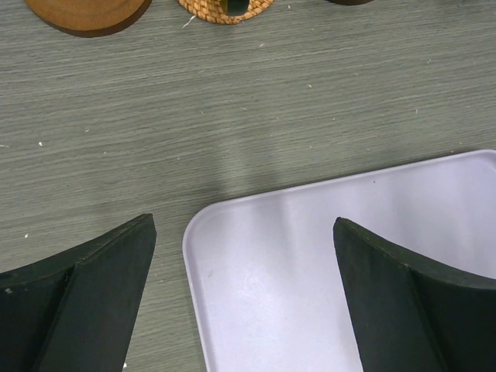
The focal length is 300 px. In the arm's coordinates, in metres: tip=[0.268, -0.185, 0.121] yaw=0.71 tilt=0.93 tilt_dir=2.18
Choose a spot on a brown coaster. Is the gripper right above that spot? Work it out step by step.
Brown coaster: pixel (87, 18)
Where the gripper would land: (226, 213)
Error right in the picture: about -0.111 m
Error up in the picture: about 0.149 m
Picture right, in the arm's axes = (cos(yaw), sin(yaw)) = (cos(0.71), sin(0.71)) = (0.758, 0.652)
Picture up, in the arm's axes = (-sin(yaw), cos(yaw)) = (-0.652, 0.758)
Move = error right * picture right + error up * picture up = -0.111 * (0.758, 0.652) + 0.149 * (-0.652, 0.758) = (-0.181, 0.041) m
Target = tip + move = (0.268, -0.185) + (-0.181, 0.041) = (0.087, -0.144) m
Length of the move = sqrt((-0.181)^2 + 0.041^2) = 0.186 m
Lined up (within 0.02 m)? 0.186 >= 0.02, so no
